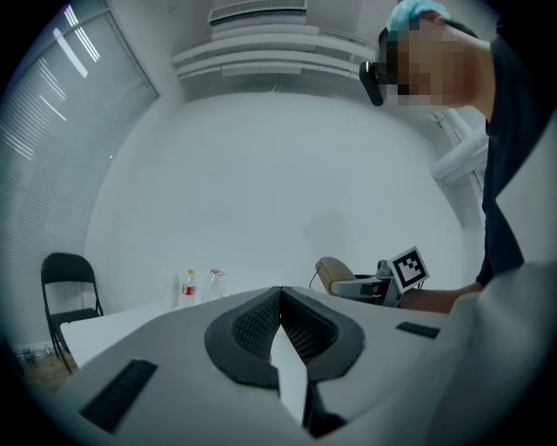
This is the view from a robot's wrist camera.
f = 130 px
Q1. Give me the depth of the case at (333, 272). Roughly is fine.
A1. About 236 millimetres.

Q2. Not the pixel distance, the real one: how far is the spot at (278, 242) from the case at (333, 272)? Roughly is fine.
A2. About 434 millimetres.

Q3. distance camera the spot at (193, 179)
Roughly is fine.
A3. About 766 millimetres.

